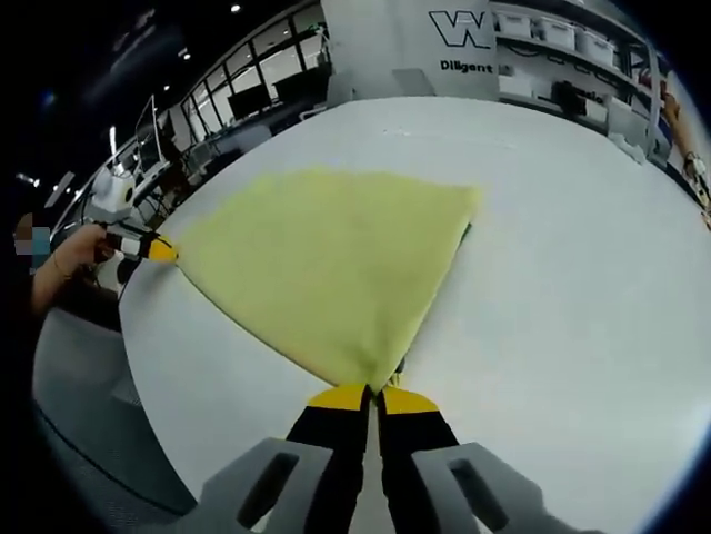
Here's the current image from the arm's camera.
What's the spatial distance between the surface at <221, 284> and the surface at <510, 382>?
Approximately 10 inches.
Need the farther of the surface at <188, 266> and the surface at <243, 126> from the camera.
The surface at <243, 126> is further away.
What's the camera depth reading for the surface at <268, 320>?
Somewhere near 6 inches.
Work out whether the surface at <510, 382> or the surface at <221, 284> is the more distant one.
The more distant is the surface at <221, 284>.
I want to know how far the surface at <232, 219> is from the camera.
About 11 inches from the camera.
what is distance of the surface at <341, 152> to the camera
Maybe 15 inches.
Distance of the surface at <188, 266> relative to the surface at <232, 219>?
~4 inches
